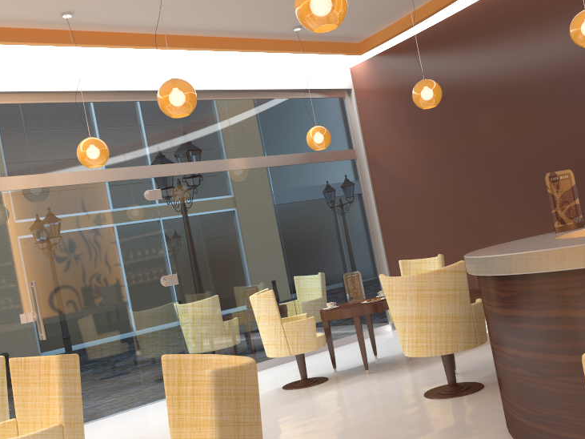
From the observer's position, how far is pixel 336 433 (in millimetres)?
4960

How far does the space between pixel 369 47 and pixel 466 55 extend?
1568 millimetres

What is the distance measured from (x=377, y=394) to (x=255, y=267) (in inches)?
128

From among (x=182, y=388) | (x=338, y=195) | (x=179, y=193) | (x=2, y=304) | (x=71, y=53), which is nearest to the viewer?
(x=182, y=388)

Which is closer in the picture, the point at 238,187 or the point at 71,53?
the point at 71,53

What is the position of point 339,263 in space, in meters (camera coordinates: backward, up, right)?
(-9.67, -0.60, 0.65)

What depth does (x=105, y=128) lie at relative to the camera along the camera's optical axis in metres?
8.02

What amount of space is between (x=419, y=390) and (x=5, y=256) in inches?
169

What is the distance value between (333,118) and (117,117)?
3179 mm

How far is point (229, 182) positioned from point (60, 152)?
2.07 m

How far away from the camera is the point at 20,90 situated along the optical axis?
7468mm

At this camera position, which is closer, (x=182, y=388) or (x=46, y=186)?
(x=182, y=388)

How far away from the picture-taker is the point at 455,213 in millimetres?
8950

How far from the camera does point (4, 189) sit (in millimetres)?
7289

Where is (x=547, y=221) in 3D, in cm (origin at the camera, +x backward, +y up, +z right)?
(-777, -2, 283)

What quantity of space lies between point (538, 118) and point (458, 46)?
149cm

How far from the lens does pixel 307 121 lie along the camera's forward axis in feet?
31.9

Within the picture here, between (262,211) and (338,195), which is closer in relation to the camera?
(262,211)

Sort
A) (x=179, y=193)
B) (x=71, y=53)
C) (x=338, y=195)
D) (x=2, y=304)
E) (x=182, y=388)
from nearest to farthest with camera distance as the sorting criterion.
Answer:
(x=182, y=388), (x=2, y=304), (x=71, y=53), (x=179, y=193), (x=338, y=195)

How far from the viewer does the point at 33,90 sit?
24.8 ft

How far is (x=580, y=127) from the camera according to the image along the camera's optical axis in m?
7.21

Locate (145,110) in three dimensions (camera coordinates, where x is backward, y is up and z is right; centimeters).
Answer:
(-834, 126, -170)

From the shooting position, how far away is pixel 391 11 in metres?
8.71
